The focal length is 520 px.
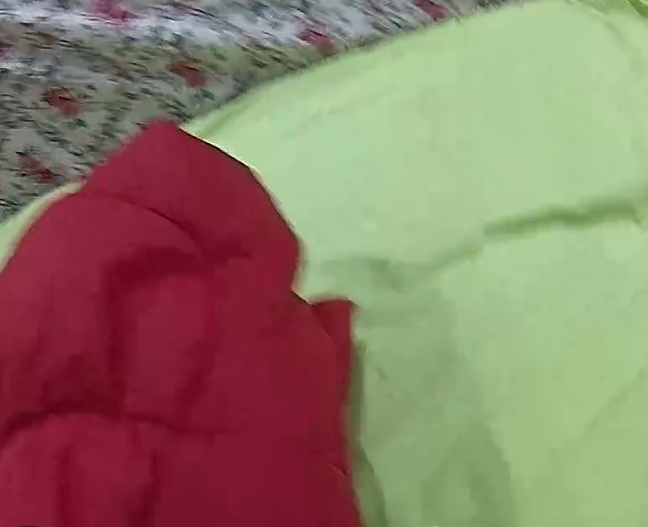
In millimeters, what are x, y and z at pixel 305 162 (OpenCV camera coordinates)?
(-14, -86, 437)

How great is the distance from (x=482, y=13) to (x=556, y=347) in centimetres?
49.7

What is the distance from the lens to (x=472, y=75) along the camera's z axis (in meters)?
0.464

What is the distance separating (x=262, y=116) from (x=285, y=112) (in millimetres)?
28

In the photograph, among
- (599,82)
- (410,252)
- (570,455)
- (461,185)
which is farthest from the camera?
(599,82)

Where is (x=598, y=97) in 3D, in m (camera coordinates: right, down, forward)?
(0.240, -0.156, 0.388)

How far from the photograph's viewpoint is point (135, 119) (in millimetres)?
555

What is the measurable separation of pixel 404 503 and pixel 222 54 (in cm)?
49.9

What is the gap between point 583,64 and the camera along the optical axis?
43.5 cm

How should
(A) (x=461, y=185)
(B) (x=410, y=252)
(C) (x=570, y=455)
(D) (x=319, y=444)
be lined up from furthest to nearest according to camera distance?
1. (A) (x=461, y=185)
2. (B) (x=410, y=252)
3. (C) (x=570, y=455)
4. (D) (x=319, y=444)

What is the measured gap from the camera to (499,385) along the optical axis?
0.220 meters

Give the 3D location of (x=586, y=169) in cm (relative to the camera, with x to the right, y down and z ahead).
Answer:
(17.9, -7.3, 31.8)

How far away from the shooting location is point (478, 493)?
0.182 m

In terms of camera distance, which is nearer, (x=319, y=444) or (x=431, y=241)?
(x=319, y=444)

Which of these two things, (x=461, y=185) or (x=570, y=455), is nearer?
(x=570, y=455)

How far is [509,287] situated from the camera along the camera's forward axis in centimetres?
26.4

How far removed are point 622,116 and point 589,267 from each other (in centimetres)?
19.0

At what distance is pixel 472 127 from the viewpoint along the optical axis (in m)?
0.398

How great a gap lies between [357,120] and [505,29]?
0.772 feet

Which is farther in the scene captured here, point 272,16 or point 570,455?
point 272,16

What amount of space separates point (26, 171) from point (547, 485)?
1.987ft

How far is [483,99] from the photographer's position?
16.84 inches

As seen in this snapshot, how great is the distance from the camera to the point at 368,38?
0.565 metres
